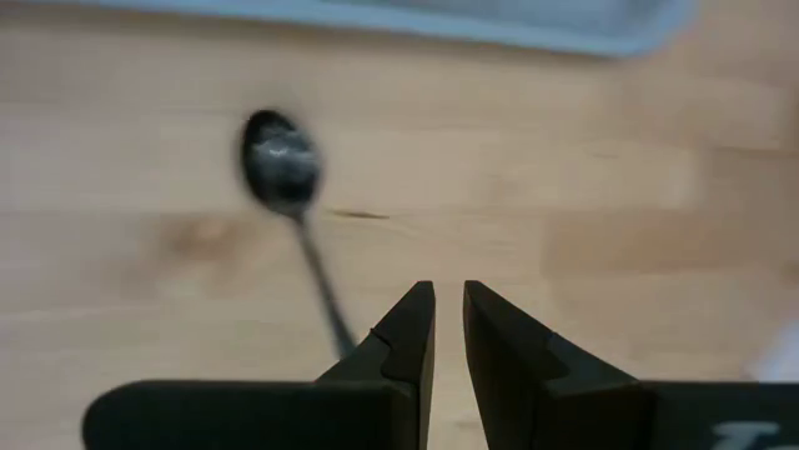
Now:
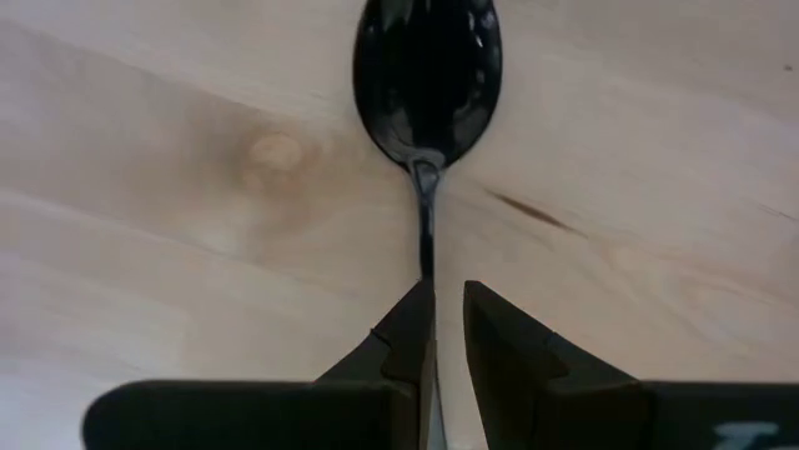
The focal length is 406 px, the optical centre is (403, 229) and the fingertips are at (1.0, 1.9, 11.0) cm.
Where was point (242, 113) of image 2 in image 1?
[173, 217]
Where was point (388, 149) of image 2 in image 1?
[278, 208]
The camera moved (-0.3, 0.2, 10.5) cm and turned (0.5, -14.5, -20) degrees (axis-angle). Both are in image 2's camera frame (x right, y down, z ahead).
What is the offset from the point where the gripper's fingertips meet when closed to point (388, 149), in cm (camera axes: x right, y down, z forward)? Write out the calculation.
Same point in image 1: (278, 208)
Lens distortion: small
Without the rotation = (278, 208) rotated by (-0.5, 14.5, 20) degrees = (396, 190)
Shift in y = 190 − 149 = 41 px
Pixels from centre = 190 − 229 = -39 px
Depth = (focal length × move down − pixels from centre × move ahead) / shift = (406 × 0.2 − (-39) × 10.5) / 41 = (81.2 − (-409.5)) / 41 = 490.7 / 41 = 12.0 cm
Right of the camera = (x − centre x) × depth / focal length = (388 − 403) × 12.0 / 406 = -0.4 cm
Down from the camera = (y − centre y) × depth / focal length = (149 − 229) × 12.0 / 406 = -2.4 cm
From the fingertips = (right, down, depth) − fingertips = (-0.4, -2.4, 12.0) − (1.0, 1.9, 11.0) = (-1.4, -4.3, 1.0) cm
Is that point where the fingertips would close? no
